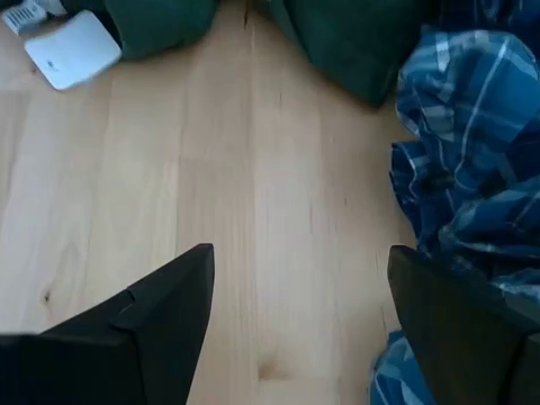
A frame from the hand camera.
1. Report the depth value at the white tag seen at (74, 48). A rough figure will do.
Around 24 cm
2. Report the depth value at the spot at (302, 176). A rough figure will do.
Around 25 cm
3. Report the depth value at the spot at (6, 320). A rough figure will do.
Around 19 cm
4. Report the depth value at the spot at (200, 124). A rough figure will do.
Around 25 cm
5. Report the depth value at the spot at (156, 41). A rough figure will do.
Around 24 cm
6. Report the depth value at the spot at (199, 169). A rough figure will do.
Around 24 cm
